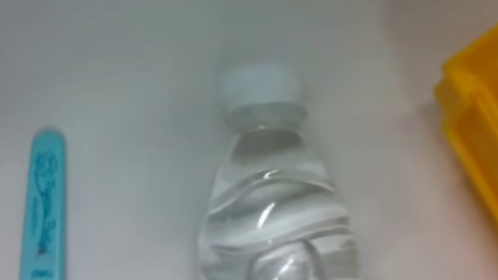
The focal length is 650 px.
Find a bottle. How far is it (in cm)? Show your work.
Pixel: (278, 259)
Edge pixels: (207, 213), (341, 203)
Apparent size = √((341 - 207)² + (213 - 203)²) = 134 px
Actual size ≈ 5.3 cm
Distance from the camera = focal length · actual size / apparent size = 650 · 5.3 / 134 = 25.7 cm
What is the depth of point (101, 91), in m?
0.291
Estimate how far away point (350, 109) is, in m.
0.287
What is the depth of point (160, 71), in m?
0.294
